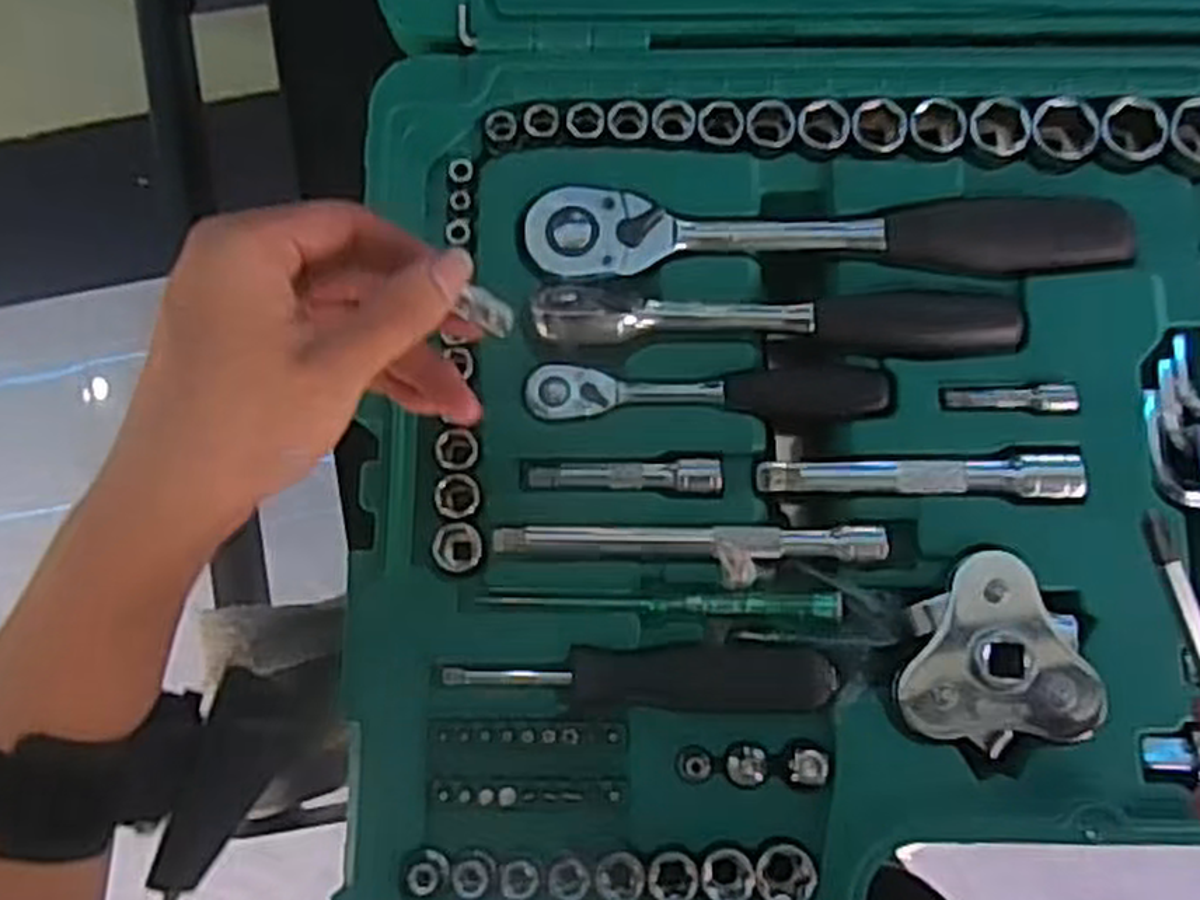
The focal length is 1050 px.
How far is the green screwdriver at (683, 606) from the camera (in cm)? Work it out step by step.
Edge pixels: (481, 603), (843, 603)
Physical span across the line of sight ≈ 14.1 cm
Apparent span = 843 − 481 = 362 px
Distance = focal length × physical span ÷ apparent span = 1050 × 14.1 ÷ 362 = 40.9 cm
